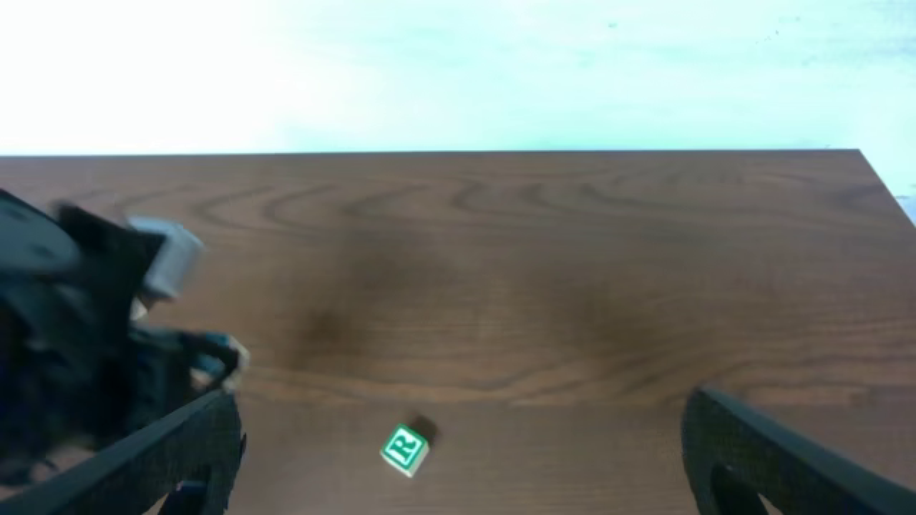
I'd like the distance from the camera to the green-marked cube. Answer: About 0.396 m.
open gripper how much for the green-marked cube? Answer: About 0.033 m.
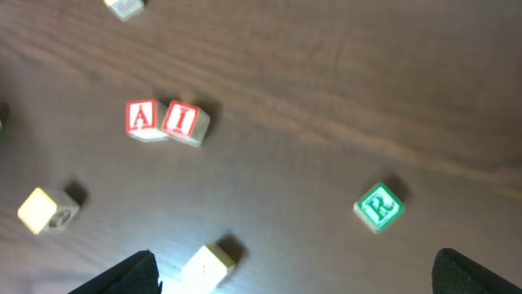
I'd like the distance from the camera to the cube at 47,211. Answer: About 0.305 m.
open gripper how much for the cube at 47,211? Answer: About 0.041 m.
